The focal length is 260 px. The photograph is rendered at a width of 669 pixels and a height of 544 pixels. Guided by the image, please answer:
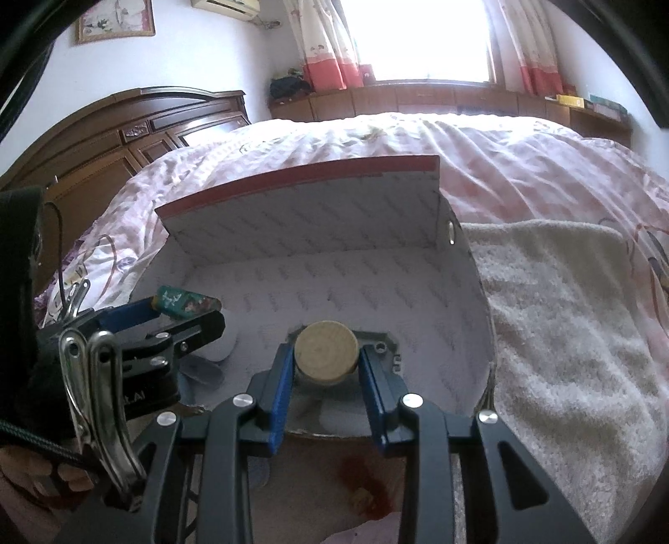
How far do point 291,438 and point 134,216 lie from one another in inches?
23.70

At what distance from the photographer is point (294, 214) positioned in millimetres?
213

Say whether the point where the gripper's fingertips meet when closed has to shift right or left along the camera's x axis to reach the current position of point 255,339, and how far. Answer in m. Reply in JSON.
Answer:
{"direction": "left", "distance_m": 0.055}

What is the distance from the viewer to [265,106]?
1868 millimetres

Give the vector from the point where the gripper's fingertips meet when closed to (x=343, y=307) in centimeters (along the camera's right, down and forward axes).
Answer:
(1.4, -2.0, 6.5)

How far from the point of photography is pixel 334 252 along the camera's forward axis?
239 mm

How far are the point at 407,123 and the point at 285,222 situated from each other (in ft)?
1.32

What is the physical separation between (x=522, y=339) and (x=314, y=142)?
18.48 inches

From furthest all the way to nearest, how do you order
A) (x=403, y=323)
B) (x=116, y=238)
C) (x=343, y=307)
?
(x=116, y=238) > (x=343, y=307) > (x=403, y=323)

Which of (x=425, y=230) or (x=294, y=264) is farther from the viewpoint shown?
(x=294, y=264)

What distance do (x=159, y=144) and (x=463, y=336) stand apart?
136.7 centimetres

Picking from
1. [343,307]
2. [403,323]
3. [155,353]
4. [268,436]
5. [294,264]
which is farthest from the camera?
[294,264]

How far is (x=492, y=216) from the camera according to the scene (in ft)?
0.74

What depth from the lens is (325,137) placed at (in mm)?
458

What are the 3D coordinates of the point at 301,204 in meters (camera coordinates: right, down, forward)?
(-0.019, -0.067, 0.203)

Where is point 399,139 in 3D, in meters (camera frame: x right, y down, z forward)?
(0.130, -0.253, 0.375)

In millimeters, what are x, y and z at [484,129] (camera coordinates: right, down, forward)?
(320, -312, 362)

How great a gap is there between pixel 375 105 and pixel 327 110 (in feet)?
1.42

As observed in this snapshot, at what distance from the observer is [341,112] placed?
74.01 inches

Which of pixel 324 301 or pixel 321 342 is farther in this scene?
pixel 324 301

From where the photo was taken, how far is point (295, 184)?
18.9 centimetres

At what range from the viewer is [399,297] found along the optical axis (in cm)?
18.8

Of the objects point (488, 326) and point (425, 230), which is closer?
point (488, 326)

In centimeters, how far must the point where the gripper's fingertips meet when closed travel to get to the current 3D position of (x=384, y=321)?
6.5

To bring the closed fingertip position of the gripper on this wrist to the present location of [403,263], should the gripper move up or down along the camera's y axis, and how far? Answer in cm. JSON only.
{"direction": "up", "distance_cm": 5.6}

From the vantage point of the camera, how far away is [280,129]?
101.8 cm

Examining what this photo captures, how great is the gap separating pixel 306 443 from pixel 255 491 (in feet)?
0.16
